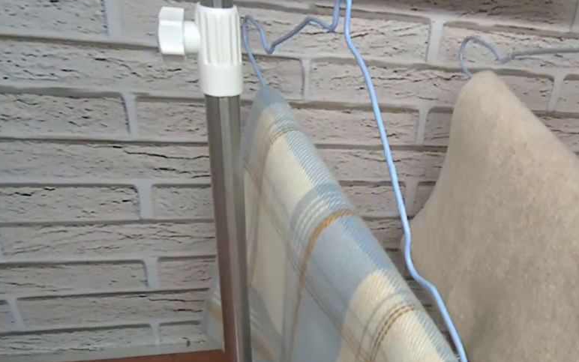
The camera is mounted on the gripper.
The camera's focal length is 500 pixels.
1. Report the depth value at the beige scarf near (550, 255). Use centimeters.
29.2 centimeters
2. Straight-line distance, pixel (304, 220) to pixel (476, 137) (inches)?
5.9 inches
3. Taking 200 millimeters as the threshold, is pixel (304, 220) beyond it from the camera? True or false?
True
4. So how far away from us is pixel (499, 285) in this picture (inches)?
13.6 inches
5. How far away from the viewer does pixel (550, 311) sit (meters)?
0.288 meters
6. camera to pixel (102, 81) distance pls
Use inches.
22.6 inches
